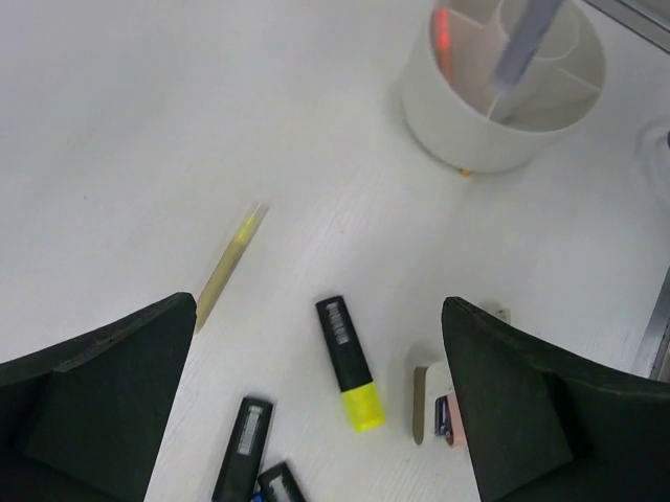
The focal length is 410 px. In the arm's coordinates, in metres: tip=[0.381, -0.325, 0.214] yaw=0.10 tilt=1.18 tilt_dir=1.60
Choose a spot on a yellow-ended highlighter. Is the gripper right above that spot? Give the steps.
Yellow-ended highlighter: at (352, 371)
Where the gripper would land: (286, 345)
Offset right in the picture ≈ 0.050 m
Offset up in the picture ≈ -0.021 m
Picture right, in the arm's axes = (cos(yaw), sin(yaw)) = (cos(0.10), sin(0.10)) = (0.995, 0.100)
Picture up, in the arm's axes = (-sin(yaw), cos(yaw)) = (-0.100, 0.995)
Move = offset right × picture right + offset up × picture up = 0.050 × (0.995, 0.100) + (-0.021) × (-0.100, 0.995) = (0.052, -0.016) m
New position = tip + move = (0.381, -0.325) + (0.052, -0.016) = (0.433, -0.341) m
Length of the move = √(0.052² + (-0.016)²) = 0.054 m
Lined up (within 0.02 m)? 0.054 ≥ 0.02, so no
